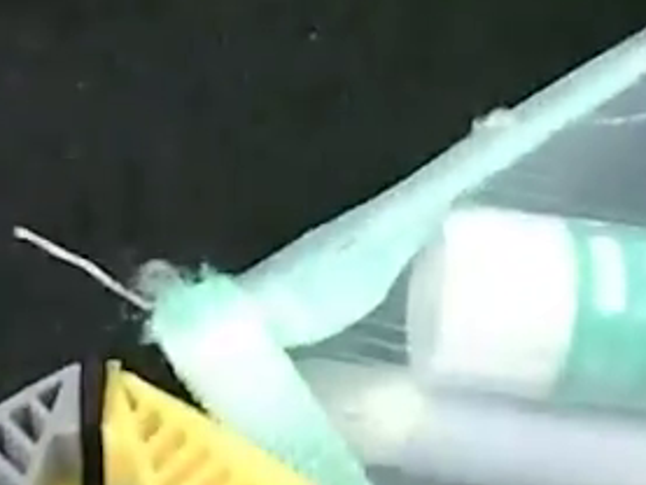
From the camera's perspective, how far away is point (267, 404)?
12.5 centimetres

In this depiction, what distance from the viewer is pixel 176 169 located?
141 millimetres

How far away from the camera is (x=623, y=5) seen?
0.495ft

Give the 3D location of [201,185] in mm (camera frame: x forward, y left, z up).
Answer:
(141, 16, 8)

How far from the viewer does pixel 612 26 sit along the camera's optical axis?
0.15 metres

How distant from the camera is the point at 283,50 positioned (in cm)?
14.5

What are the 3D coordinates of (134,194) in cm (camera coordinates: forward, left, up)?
(14.0, 2.5, 0.6)

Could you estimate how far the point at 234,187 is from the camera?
142 millimetres

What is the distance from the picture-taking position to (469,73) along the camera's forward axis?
5.81 inches

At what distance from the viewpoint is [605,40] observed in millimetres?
150

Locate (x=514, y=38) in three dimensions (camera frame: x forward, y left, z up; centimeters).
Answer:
(14.9, -2.5, 2.8)

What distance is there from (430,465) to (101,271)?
48 millimetres

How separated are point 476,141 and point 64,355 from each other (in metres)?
0.06

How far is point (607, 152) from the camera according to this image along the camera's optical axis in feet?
0.47
